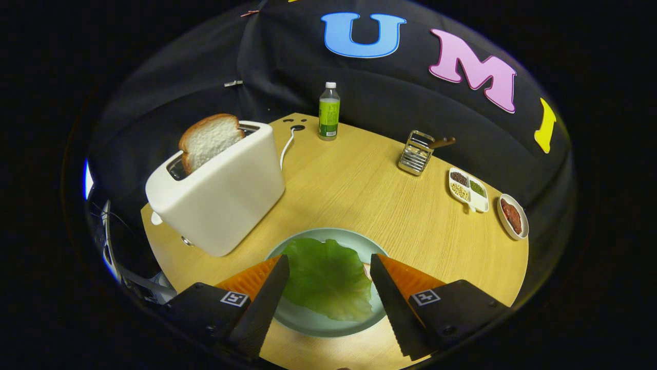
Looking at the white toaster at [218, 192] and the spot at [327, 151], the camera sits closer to the white toaster at [218, 192].
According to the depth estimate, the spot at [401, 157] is 43.3 centimeters from the camera.
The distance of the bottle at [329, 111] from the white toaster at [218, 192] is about 39.7 centimeters.
